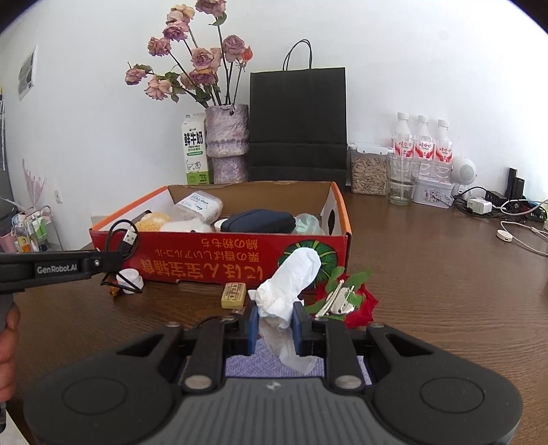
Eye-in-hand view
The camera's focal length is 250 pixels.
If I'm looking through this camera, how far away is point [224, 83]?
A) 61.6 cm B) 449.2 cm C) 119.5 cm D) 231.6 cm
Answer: A)
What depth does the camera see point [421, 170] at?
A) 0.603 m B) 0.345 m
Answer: A)
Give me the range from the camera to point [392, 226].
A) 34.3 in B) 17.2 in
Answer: B)
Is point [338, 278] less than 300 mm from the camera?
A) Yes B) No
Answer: A)
